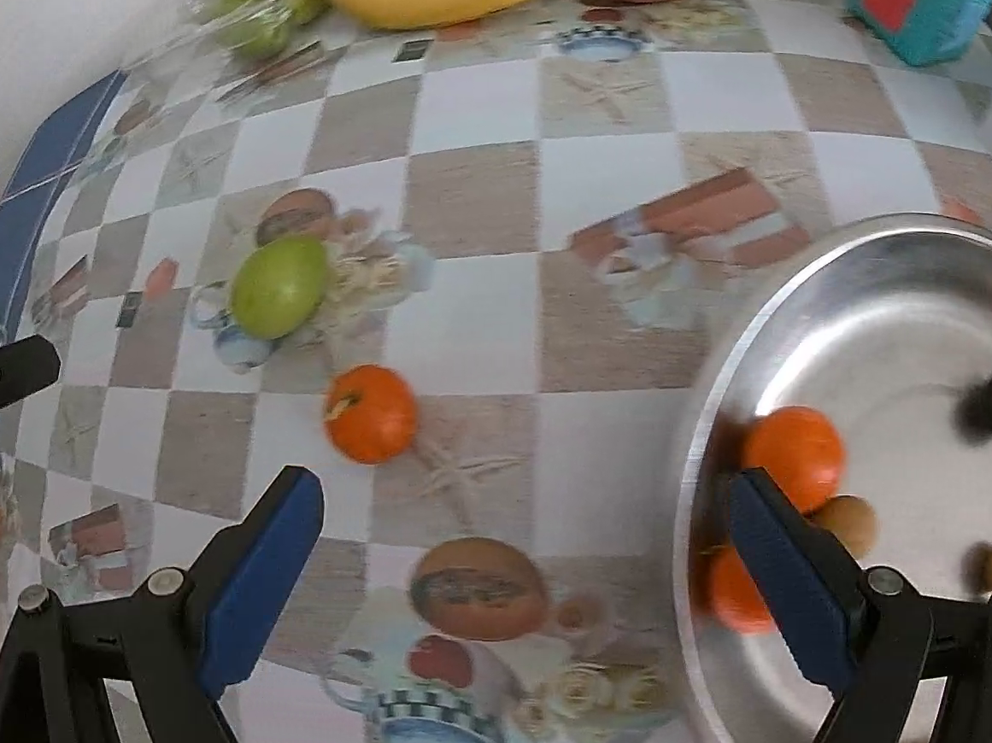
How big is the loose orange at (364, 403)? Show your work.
True span ~ 3.6 cm
Edge pixels: (348, 371), (392, 458)
Span in the image = sqrt((392 - 348)**2 + (458 - 371)**2) = 97 px
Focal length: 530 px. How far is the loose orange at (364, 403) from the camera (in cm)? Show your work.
Distance from the camera = focal length * true span / span in the image = 530 * 3.6 / 97 = 19.7 cm
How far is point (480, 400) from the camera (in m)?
0.205
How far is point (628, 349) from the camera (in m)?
0.200
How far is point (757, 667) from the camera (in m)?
0.143
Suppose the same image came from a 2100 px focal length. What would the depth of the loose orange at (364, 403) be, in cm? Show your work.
Distance from the camera = focal length * true span / span in the image = 2100 * 3.6 / 97 = 77.9 cm
